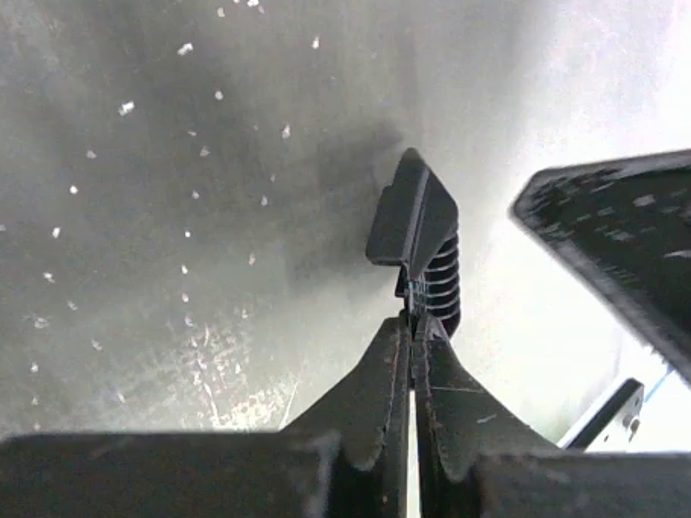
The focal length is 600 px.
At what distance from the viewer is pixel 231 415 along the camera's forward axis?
0.163 m

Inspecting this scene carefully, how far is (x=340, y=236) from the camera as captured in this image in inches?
6.43

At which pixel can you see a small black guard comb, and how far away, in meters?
(416, 216), 0.133 meters

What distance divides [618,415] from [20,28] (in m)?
0.387

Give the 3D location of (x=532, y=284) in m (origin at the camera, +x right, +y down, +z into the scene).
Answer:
(0.080, 0.011, 0.247)

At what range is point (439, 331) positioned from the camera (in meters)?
0.129

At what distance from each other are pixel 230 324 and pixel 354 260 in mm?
40

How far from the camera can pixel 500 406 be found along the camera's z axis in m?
0.087

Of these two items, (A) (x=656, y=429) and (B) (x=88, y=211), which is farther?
(A) (x=656, y=429)

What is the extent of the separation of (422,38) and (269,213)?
0.061m

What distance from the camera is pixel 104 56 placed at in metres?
0.109

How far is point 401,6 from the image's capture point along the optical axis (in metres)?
0.146

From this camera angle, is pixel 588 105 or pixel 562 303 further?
pixel 562 303

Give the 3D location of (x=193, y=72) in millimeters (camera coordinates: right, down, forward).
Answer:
(-30, -37, 120)

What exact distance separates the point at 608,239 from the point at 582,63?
0.400 feet

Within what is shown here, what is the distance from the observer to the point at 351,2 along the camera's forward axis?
0.136 m

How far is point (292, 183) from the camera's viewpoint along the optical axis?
5.73 inches

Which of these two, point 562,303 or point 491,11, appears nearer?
point 491,11
